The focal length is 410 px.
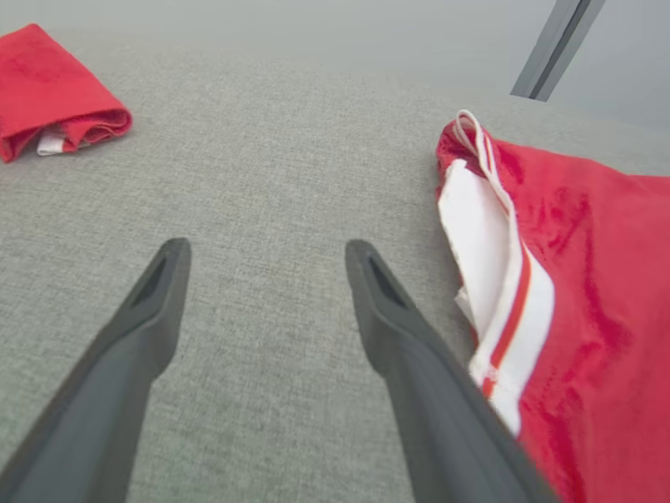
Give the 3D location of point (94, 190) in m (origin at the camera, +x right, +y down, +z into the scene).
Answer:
(-0.117, -0.030, 0.186)

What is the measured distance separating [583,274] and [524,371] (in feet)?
0.172

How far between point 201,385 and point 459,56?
634 millimetres

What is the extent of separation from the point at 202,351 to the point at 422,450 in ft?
0.318

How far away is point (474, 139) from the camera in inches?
8.12

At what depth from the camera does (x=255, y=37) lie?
0.625 m

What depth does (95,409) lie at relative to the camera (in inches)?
2.39

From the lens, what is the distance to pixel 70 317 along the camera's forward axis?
14.2cm

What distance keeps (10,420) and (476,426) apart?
0.137m

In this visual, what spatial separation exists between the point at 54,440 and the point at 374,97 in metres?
0.301

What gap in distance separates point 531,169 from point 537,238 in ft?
0.154

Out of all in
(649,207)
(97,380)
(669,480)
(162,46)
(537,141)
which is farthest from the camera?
(162,46)

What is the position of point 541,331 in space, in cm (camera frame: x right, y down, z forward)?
(6.5, 2.5, 14.1)

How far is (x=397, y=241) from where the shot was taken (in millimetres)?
196

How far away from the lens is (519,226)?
0.590 ft

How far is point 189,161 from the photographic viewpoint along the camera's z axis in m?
0.211

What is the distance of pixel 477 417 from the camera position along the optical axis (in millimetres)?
66

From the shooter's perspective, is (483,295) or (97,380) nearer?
(97,380)

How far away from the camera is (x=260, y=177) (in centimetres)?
21.2

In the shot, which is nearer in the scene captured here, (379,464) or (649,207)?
(379,464)

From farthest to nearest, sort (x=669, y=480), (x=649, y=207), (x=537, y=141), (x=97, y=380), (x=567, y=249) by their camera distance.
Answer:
(x=537, y=141), (x=649, y=207), (x=567, y=249), (x=669, y=480), (x=97, y=380)

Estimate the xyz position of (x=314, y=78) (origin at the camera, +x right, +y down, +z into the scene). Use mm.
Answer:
(-16, -139, 322)

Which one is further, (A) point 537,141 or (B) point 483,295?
(A) point 537,141
